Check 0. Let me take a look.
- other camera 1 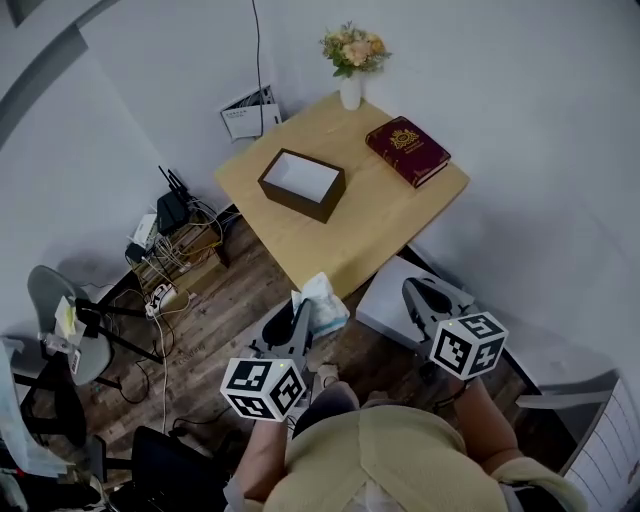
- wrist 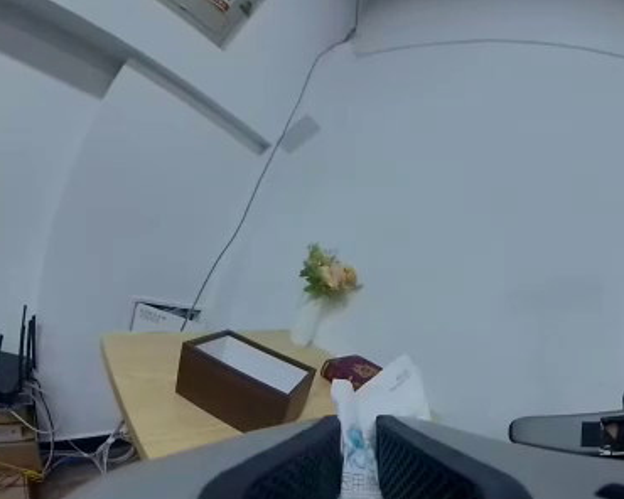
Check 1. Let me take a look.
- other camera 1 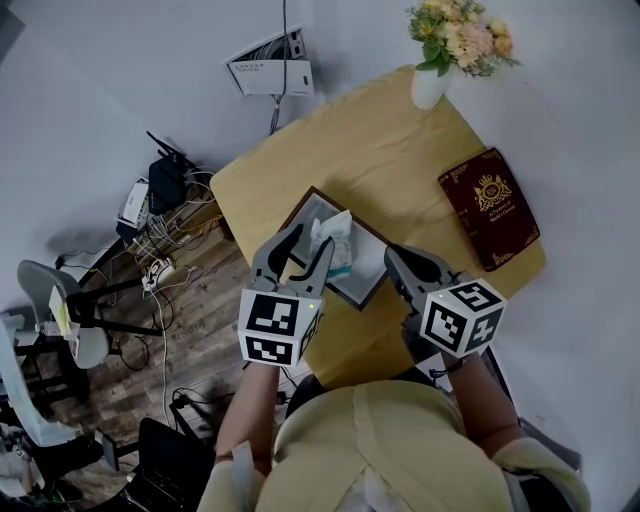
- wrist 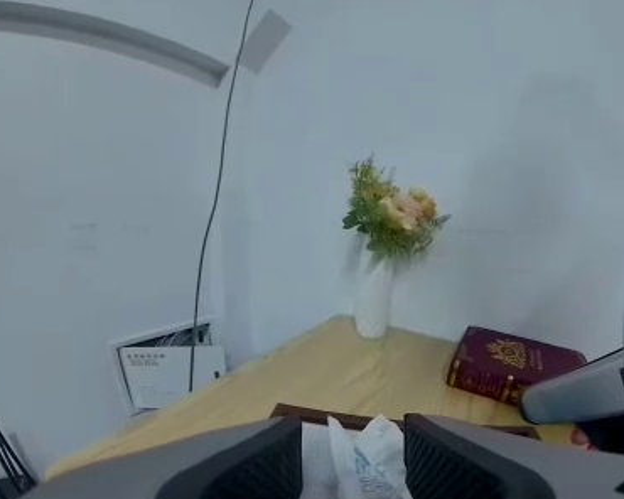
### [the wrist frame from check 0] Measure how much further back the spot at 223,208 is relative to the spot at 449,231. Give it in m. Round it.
Roughly 0.44 meters.

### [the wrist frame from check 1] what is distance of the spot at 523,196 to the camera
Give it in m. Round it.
Roughly 0.37 meters.

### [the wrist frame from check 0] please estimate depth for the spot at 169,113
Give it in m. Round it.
Roughly 0.85 meters.

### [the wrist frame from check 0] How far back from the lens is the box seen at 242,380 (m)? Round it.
Roughly 0.34 meters.

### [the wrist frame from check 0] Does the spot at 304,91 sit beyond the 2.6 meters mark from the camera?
No.

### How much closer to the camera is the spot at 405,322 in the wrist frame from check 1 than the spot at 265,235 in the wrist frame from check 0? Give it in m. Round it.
0.63 meters.

